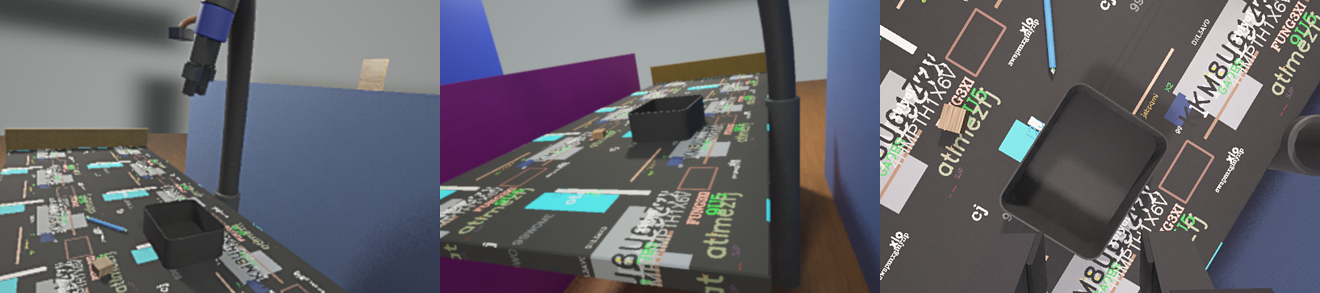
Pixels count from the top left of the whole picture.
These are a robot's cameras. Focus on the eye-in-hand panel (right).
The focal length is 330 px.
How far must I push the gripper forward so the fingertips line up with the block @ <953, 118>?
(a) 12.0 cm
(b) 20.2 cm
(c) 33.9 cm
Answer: (c) 33.9 cm
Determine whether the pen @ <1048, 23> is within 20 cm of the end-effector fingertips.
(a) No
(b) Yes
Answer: (a) No
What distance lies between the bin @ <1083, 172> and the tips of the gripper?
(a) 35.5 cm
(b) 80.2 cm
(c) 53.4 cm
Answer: (a) 35.5 cm
